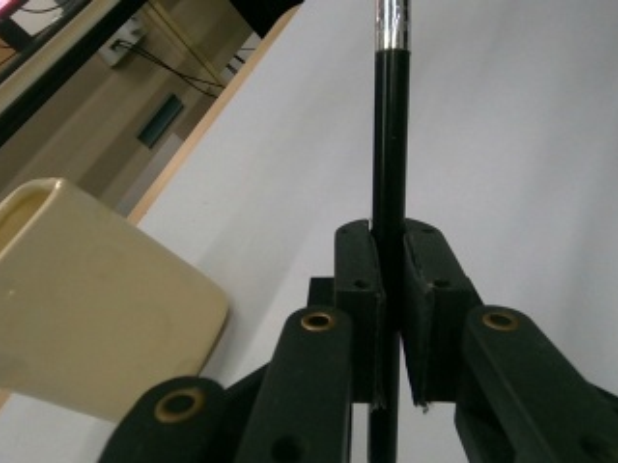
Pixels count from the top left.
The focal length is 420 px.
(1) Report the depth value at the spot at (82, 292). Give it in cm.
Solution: About 18.1 centimetres from the camera.
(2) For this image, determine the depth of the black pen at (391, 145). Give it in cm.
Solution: It's roughly 9.2 centimetres from the lens.
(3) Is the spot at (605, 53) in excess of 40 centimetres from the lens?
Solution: No.
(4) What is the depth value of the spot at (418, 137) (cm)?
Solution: Looks like 23.9 centimetres.
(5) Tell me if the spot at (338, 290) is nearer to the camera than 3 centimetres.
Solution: No.
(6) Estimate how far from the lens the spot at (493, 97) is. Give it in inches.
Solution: Maybe 8.7 inches.
